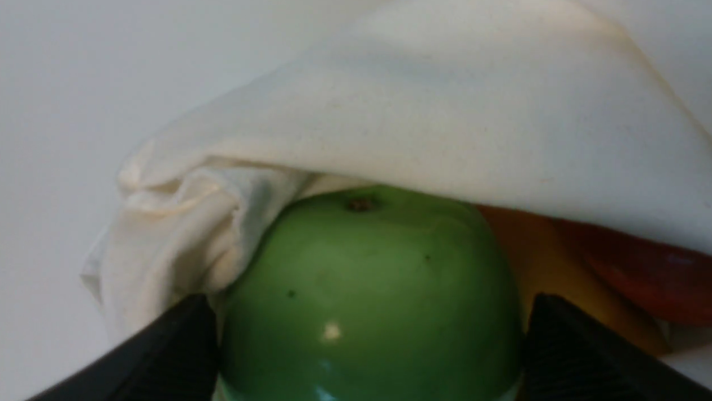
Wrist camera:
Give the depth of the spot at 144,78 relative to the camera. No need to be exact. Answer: 0.29 m.
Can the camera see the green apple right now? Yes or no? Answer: Yes.
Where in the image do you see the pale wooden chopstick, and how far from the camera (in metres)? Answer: No pale wooden chopstick in view, so I can't say.
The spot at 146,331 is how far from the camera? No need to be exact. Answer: 0.10 m.
